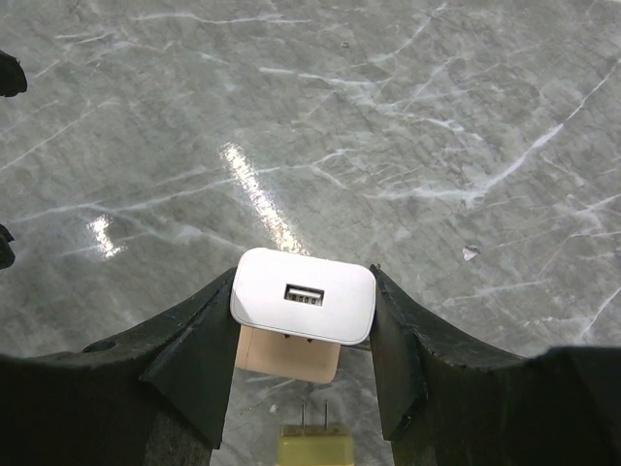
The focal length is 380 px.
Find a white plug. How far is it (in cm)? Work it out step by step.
Location: (313, 298)
Endpoints: (233, 284), (373, 309)
Size in the image = √((373 − 233)² + (309 − 284)²) = 142 px
Actual size ≈ 4.6 cm
Depth = focal length × actual size / size in the image = 380 × 4.6 / 142 = 12.3 cm
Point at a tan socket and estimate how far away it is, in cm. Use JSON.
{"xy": [266, 351], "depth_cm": 17.8}
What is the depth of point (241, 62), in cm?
27.8
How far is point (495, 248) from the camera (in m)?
0.258
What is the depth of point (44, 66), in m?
0.268
